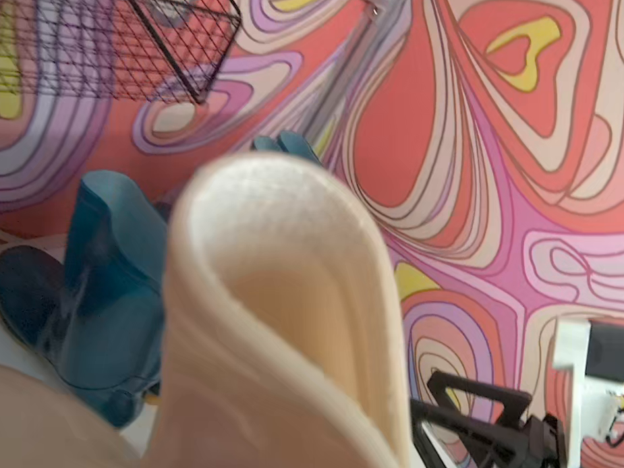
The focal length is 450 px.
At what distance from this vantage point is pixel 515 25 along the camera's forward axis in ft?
2.071

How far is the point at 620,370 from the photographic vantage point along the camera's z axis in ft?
0.770

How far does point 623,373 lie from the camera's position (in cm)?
23.4

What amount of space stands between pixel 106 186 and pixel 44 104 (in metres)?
0.215

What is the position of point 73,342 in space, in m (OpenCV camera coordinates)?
(-0.231, 0.105, 0.514)

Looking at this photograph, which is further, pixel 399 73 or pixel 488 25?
pixel 399 73

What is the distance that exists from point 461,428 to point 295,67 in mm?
652

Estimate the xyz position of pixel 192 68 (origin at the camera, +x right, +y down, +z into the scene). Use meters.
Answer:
(-0.149, -0.206, 0.682)

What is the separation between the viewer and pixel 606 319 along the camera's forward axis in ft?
1.961

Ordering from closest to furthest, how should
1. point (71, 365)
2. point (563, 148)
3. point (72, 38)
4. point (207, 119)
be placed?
1. point (71, 365)
2. point (72, 38)
3. point (563, 148)
4. point (207, 119)

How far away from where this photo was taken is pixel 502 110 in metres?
0.662

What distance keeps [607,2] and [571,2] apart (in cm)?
4.7

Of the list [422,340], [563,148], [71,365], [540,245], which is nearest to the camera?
[71,365]

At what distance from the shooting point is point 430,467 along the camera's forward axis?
26.9cm

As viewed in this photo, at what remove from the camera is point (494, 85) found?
0.665m

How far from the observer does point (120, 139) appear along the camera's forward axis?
2.296 feet

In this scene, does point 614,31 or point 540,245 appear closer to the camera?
point 614,31

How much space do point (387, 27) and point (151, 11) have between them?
1.200 feet

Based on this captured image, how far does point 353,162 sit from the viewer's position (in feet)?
2.881

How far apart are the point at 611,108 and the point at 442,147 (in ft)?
0.859

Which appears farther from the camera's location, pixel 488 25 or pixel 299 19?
pixel 299 19

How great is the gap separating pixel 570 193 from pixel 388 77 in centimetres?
36.0

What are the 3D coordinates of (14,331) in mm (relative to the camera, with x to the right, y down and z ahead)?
(-330, 109, 603)
